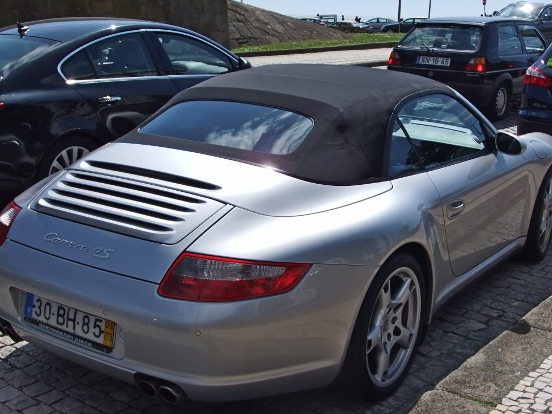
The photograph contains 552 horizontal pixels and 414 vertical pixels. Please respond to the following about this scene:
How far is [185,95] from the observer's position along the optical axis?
4364 millimetres

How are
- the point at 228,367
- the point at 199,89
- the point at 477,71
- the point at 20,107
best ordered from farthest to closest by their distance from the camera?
the point at 477,71, the point at 20,107, the point at 199,89, the point at 228,367

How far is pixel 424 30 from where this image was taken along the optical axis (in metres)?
12.6

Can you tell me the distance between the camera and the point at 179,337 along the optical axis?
2.91m

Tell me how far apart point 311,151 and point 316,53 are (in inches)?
815

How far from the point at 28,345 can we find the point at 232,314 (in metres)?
1.69

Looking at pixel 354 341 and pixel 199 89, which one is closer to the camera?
pixel 354 341

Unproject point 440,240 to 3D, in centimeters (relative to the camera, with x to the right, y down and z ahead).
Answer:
(84, 17, 395)

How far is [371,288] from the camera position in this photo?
336 cm

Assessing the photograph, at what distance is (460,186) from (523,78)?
9.40m

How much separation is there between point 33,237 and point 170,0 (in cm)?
1826

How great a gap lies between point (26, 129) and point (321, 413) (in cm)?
339

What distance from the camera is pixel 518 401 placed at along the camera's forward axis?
3.52 metres

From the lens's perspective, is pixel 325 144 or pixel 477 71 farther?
pixel 477 71

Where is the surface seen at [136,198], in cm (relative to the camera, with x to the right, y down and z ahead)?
(-61, -4, 337)

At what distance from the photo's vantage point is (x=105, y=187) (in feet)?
11.5

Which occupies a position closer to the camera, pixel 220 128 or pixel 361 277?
pixel 361 277

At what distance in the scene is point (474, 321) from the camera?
4615mm

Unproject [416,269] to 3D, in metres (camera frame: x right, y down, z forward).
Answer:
(0.68, 0.30, 3.71)

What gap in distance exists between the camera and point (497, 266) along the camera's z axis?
16.4ft

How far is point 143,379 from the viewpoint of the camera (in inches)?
120

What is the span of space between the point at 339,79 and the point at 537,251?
2181mm

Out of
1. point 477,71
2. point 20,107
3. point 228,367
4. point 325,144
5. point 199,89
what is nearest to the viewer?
point 228,367
